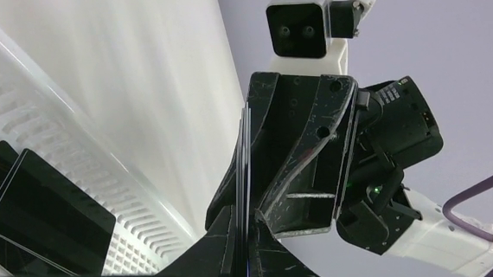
Question: The white slotted tray @ <10, 103> would fall on which page of a book spread, left or right, if the image is printed as-is?
Answer: Left

Question: If you stood in front of the camera looking at it, would the black credit card @ <41, 212> be on your left?
Answer: No

Question: If the arm reached for the image centre instead of the black credit card @ <41, 212>, which way would it be off from the black credit card @ <41, 212>, left or right?
Answer: Right

Question: Does the white slotted tray @ <10, 103> come after or before the image centre in a right-to-left scan?
Answer: After

